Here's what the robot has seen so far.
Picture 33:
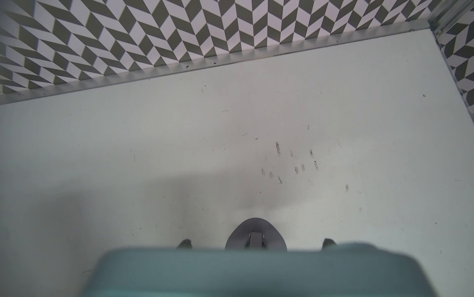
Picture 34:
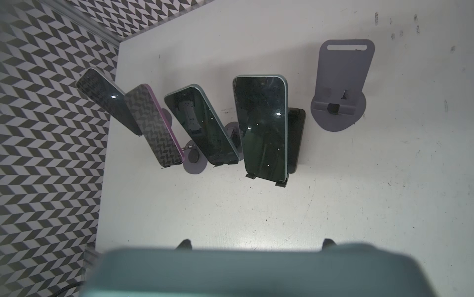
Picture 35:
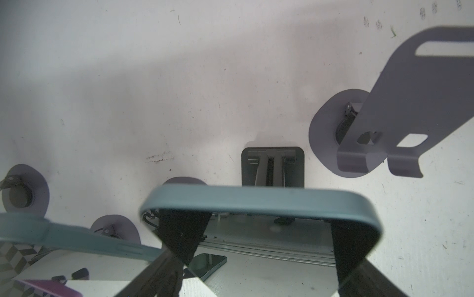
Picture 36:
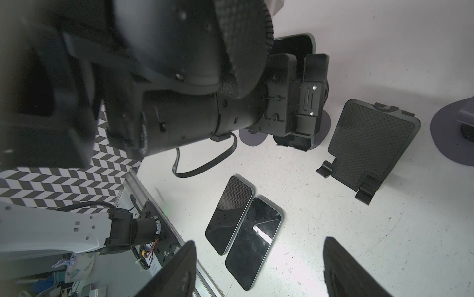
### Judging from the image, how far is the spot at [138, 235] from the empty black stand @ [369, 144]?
About 50.9 centimetres.

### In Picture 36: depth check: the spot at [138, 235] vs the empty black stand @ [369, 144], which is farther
The more distant is the spot at [138, 235].

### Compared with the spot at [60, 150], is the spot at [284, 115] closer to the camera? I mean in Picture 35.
yes

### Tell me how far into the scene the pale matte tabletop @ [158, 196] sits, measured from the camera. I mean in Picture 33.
That's 25.5 centimetres.

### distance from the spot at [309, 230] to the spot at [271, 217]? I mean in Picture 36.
Roughly 6.6 centimetres in a straight line.

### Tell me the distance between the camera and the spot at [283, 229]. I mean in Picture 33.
The spot at [283, 229] sits about 23.3 centimetres away.

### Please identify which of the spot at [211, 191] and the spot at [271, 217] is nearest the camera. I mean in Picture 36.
The closer one is the spot at [271, 217].

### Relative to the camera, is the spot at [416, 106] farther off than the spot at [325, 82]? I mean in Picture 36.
yes

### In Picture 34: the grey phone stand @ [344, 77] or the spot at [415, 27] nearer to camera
The grey phone stand @ [344, 77] is closer.

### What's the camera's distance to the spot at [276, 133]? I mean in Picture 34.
Somewhere near 21.2 centimetres.

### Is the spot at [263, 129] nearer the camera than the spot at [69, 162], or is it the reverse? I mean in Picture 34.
Pretty sure it's the spot at [263, 129].

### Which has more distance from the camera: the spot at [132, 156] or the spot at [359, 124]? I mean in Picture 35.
It would be the spot at [132, 156].

